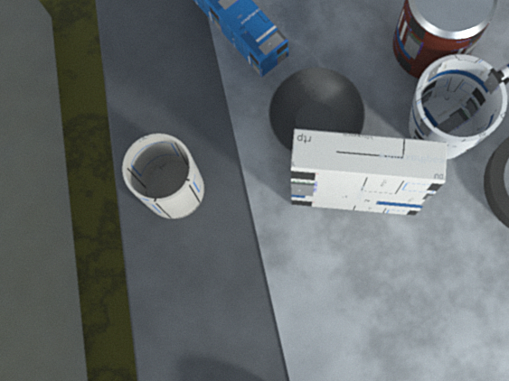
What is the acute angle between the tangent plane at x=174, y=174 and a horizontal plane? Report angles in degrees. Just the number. 0
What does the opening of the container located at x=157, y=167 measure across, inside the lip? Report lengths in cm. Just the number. 5.2
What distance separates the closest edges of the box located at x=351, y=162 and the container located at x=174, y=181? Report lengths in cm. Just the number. 8.2
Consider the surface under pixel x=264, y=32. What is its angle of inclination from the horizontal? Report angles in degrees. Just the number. 0
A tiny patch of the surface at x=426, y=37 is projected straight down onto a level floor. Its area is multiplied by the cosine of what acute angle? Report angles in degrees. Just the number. 90
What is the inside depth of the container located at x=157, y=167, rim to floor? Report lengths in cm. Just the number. 8.4
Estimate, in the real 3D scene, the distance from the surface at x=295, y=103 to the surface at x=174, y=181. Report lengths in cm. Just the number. 13.4
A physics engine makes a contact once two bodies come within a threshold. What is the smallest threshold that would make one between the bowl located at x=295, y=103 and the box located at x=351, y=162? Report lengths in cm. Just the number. 0.7
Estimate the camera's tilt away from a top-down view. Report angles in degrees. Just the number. 12
